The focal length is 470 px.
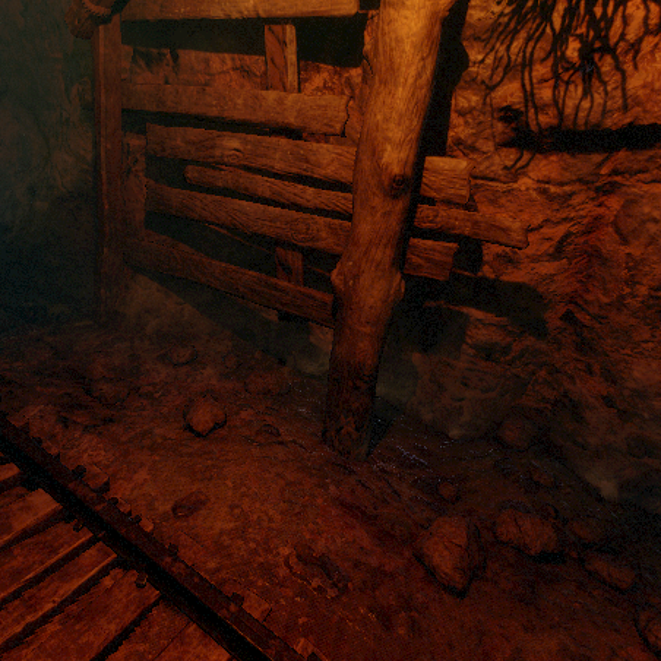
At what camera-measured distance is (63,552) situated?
88.8 inches

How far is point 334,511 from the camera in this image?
9.23 feet

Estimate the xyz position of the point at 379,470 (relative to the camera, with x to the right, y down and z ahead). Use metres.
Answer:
(0.31, 0.93, 3.37)

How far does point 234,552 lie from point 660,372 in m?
2.80

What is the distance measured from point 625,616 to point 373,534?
127 centimetres

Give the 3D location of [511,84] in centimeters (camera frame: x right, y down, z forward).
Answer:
(108, -150, 280)

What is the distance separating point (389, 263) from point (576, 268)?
1.32 meters

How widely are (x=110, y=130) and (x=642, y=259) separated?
3983mm

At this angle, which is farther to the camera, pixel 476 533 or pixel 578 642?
pixel 476 533

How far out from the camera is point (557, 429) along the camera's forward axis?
3.75 m

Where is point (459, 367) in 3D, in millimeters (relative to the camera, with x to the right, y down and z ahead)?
(983, 263, 3818)

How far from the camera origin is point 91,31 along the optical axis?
331cm

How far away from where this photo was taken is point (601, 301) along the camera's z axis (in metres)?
3.23

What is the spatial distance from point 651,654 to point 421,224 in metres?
2.34

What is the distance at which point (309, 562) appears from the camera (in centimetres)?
252

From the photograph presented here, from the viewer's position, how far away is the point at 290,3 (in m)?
2.81

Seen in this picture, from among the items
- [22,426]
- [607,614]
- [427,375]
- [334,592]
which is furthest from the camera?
[427,375]

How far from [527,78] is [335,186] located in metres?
1.54

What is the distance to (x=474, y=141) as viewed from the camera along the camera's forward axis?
3.01 m

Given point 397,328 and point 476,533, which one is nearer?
point 476,533

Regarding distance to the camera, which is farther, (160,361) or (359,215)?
(160,361)

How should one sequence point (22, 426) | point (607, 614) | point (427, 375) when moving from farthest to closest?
point (427, 375) > point (22, 426) > point (607, 614)

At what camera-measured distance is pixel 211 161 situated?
3.47 meters
